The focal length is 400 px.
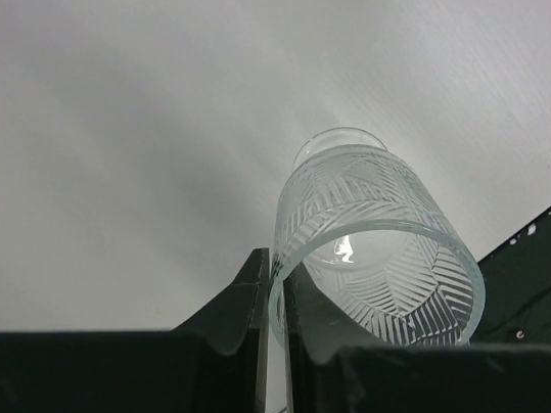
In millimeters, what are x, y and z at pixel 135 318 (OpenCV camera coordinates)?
(-135, 108, 381)

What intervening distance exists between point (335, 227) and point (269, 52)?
0.24m

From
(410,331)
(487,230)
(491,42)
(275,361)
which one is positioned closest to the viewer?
(275,361)

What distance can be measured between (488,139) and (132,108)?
299mm

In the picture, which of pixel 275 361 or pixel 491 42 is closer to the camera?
pixel 275 361

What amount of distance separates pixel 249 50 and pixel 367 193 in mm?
228

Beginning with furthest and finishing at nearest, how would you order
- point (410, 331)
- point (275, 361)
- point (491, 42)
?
point (491, 42), point (410, 331), point (275, 361)

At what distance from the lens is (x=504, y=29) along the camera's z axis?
31.3 centimetres

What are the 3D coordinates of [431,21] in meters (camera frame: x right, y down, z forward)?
(0.122, -0.144, 0.313)

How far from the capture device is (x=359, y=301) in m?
0.17

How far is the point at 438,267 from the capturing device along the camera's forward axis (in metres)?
0.14

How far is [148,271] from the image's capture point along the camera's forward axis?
369mm

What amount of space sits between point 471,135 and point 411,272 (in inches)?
8.73

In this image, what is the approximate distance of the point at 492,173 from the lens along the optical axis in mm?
340

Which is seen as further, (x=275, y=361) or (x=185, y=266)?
(x=185, y=266)

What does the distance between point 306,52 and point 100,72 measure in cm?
16.9

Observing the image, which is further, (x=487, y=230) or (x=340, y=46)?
(x=487, y=230)

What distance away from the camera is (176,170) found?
345 mm

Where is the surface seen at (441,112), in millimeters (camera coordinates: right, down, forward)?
(136, -77, 329)

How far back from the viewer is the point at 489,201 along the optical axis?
13.61 inches

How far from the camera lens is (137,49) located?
322 mm

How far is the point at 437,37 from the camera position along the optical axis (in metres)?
0.32

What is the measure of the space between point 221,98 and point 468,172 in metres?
0.22
